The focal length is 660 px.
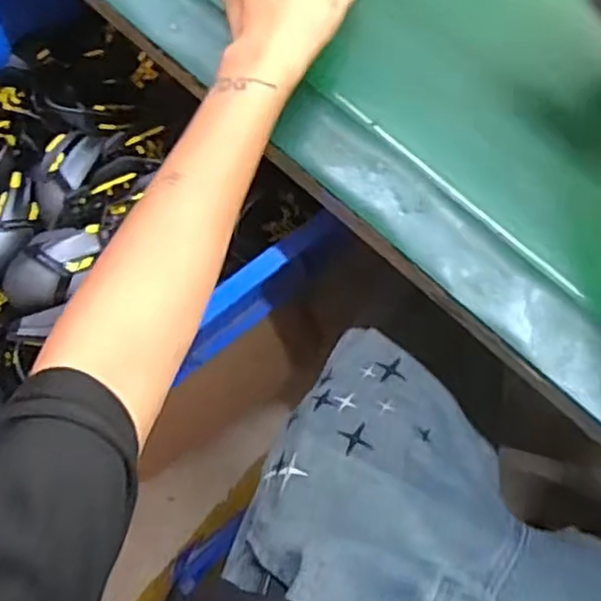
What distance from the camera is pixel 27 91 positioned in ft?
2.551

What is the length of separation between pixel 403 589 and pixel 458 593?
3.5 cm

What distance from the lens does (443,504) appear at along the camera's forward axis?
0.512m

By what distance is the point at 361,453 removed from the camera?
514mm

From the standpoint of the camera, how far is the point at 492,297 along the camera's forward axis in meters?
0.423

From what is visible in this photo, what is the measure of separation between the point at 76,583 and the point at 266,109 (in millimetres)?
253

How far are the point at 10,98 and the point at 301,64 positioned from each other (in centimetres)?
53.0

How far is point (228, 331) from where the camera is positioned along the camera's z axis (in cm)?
75.9

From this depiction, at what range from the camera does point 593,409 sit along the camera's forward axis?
0.415 m

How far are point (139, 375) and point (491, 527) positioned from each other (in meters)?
0.302

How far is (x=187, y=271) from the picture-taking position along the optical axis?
0.376m

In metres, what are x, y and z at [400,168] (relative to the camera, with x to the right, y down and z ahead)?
(0.069, -0.093, 0.438)

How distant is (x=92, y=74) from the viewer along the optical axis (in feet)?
2.394

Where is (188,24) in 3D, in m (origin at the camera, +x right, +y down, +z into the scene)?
(-0.082, -0.207, 0.463)

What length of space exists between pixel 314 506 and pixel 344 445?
1.92 inches

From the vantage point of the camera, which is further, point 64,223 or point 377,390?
point 64,223

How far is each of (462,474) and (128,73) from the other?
20.39 inches

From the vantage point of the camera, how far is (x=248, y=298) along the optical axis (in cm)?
74.6

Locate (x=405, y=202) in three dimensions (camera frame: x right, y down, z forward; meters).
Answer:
(0.071, -0.069, 0.432)
